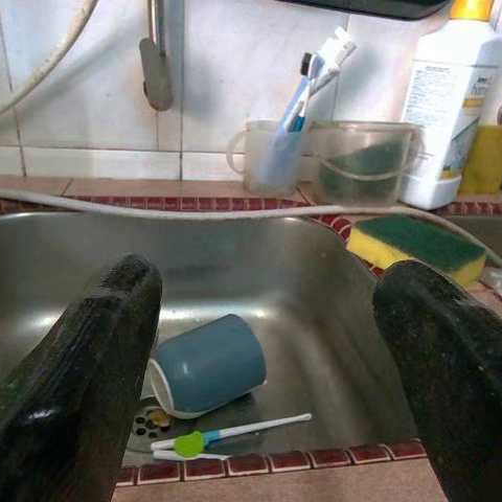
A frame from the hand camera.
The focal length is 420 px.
[request] Facing the camera, which way do I nudge the blue cup at 209,365 so it gets nearer the white detergent bottle at 458,58, my left or right?
(A) right
(B) left
[reply] (B) left
[request] Suppose someone pokes the green-and-yellow sponge at 386,241 so it slides left in the picture; does it go away from the centre or toward the centre of the frame?
(A) away from the centre
(B) toward the centre
[reply] (B) toward the centre
[request] Pulling a string tight with the green-and-yellow sponge at 386,241 as the anchor and the blue cup at 209,365 as the far end, which way does it stretch in the image, left or right?
(A) right
(B) left
[reply] (B) left
[request] Should a rope on the white detergent bottle at 458,58 be pulled rightwards to centre it in the frame?
(A) yes
(B) no
[reply] (B) no
